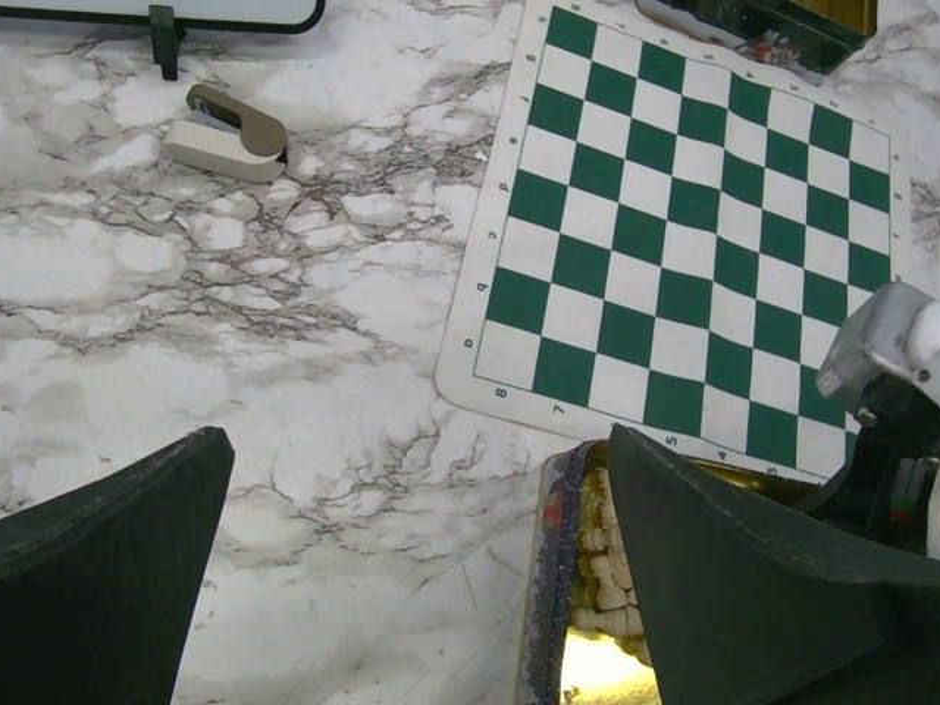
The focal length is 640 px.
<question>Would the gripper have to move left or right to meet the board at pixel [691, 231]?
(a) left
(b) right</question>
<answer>b</answer>
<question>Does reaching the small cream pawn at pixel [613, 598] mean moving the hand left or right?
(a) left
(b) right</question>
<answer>b</answer>
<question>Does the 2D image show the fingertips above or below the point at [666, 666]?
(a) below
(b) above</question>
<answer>b</answer>
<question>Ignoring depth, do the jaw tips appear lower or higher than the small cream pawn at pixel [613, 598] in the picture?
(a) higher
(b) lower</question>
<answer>a</answer>
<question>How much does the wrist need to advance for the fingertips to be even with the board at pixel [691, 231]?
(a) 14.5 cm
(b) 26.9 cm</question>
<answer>b</answer>
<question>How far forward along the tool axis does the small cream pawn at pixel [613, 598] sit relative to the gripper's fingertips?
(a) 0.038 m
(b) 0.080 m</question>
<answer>a</answer>
